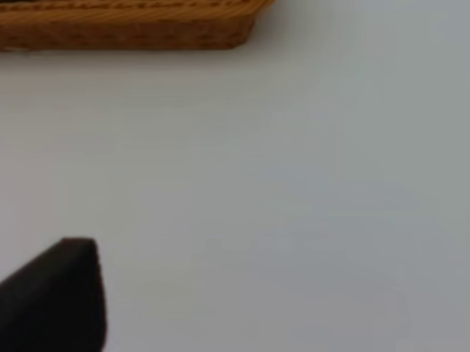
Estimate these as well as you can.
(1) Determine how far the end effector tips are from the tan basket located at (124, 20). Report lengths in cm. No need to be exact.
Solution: 40 cm
